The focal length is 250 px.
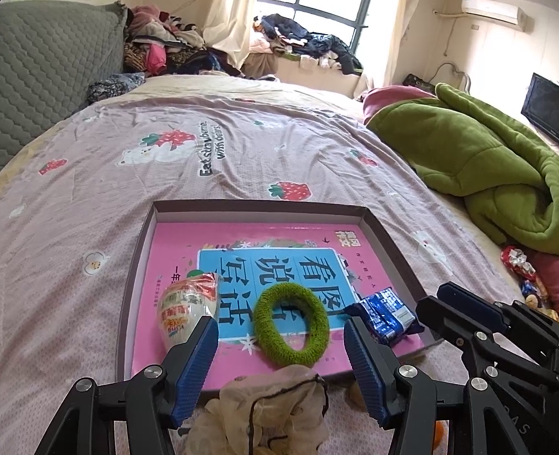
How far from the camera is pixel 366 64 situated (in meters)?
2.505

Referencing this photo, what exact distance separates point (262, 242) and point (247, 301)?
8.8 cm

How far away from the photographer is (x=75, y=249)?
0.231m

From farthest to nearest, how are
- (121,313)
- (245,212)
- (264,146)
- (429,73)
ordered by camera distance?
(429,73)
(264,146)
(245,212)
(121,313)

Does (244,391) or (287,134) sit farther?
(287,134)

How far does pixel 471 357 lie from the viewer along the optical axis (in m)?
0.085

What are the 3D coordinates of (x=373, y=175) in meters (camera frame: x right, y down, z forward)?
(0.202, -0.116, 0.520)

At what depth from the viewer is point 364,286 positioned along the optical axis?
27.8cm

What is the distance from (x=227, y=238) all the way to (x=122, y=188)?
19.6 centimetres

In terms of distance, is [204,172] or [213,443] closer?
[213,443]

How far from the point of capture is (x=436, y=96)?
2.174 feet

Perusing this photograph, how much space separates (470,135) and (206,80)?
4.147ft

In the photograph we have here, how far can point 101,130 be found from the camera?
1.586 ft

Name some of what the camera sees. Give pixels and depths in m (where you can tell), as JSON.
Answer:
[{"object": "white-and-red snack bag", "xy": [187, 302], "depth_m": 0.167}, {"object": "shallow dark-rimmed box", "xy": [259, 205], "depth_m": 0.328}, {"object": "beige mesh scrunchie", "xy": [259, 426]}, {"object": "green blanket", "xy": [493, 166], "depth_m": 0.457}, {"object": "pink book", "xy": [180, 245], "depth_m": 0.277}, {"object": "blue snack packet", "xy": [386, 315], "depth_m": 0.216}]

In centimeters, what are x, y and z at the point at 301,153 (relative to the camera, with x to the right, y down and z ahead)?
(4.5, -16.0, 52.8)

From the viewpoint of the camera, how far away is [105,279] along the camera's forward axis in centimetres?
21.7

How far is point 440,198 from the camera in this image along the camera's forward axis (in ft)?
1.845

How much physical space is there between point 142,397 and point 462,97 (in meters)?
0.945
